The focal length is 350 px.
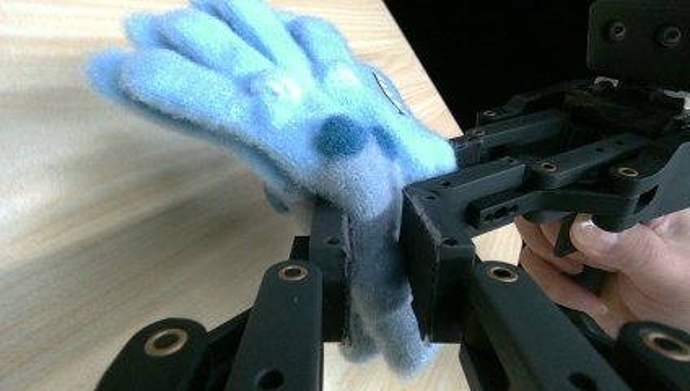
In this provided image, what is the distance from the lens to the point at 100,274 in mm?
115

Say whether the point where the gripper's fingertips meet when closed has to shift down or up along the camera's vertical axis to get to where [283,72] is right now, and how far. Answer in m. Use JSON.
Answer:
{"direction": "up", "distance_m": 0.039}

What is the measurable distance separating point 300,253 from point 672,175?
13.5 cm

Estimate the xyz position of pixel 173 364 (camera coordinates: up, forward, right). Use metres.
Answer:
(-0.025, 0.051, -0.025)

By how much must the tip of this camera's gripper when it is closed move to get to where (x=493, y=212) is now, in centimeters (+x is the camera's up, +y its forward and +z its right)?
(0.2, 0.1, 3.9)

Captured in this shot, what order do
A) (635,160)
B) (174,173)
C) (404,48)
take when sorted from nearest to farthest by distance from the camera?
(635,160)
(174,173)
(404,48)

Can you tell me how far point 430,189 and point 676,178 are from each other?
0.101 metres

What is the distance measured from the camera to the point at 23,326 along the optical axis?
98 mm

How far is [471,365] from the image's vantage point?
2.70 inches

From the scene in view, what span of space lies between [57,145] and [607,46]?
221 mm

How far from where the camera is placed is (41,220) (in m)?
0.109

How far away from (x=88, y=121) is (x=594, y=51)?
0.215m

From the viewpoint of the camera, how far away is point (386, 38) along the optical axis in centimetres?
37.4

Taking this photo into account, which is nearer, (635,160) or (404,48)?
(635,160)

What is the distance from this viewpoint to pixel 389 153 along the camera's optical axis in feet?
0.337

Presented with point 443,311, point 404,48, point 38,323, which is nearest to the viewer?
point 443,311

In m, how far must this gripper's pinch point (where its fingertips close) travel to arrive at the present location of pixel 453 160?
0.037

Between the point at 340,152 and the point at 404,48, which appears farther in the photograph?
the point at 404,48

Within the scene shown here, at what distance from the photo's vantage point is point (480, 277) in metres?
0.068

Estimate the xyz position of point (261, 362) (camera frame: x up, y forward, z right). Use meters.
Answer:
(-0.023, 0.048, -0.012)

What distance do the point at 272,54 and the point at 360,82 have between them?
1.03 inches

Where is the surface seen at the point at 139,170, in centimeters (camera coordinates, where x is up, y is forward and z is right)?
(1.0, 13.7, -8.0)

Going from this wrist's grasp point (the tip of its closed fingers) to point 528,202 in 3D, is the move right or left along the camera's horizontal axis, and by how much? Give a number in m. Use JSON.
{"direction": "right", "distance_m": 0.054}

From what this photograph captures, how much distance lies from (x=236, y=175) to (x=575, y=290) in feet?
0.589

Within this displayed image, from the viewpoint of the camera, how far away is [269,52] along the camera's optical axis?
96 millimetres

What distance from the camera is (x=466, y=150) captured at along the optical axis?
0.476ft

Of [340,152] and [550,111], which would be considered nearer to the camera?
[340,152]
